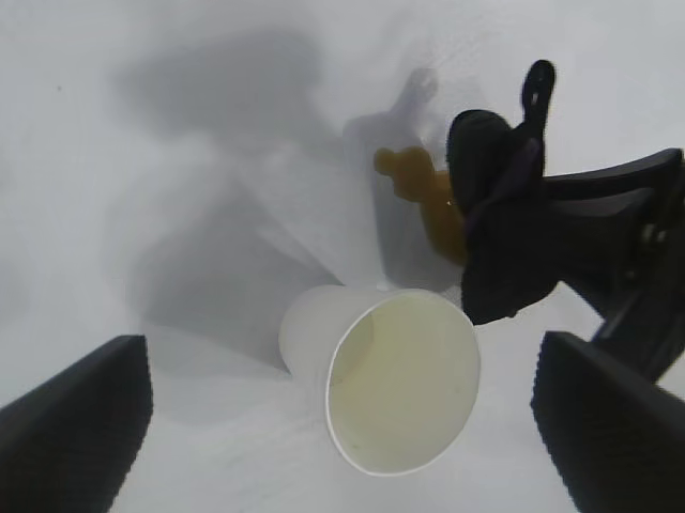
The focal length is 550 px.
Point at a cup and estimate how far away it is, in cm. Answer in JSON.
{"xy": [386, 362], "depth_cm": 26.7}
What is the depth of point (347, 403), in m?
0.260
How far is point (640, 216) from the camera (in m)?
0.179
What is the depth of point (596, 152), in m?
0.344
